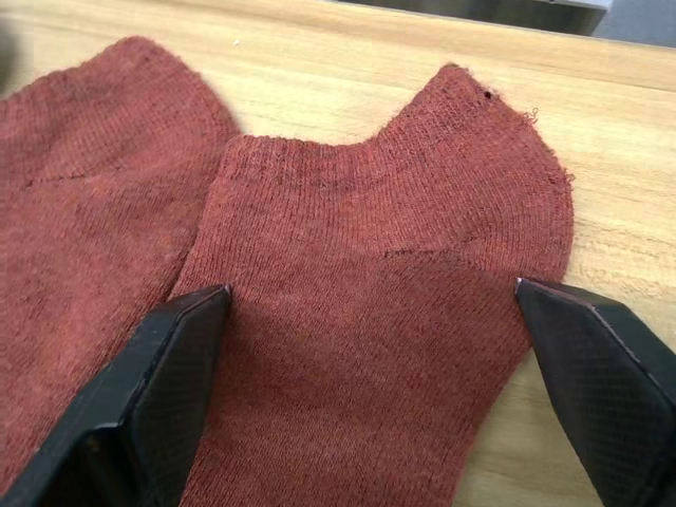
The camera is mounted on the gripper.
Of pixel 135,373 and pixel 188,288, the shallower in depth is pixel 135,373.
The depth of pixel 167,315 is 75 mm.
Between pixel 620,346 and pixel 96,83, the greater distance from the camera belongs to pixel 96,83.
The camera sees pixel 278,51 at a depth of 140 mm.
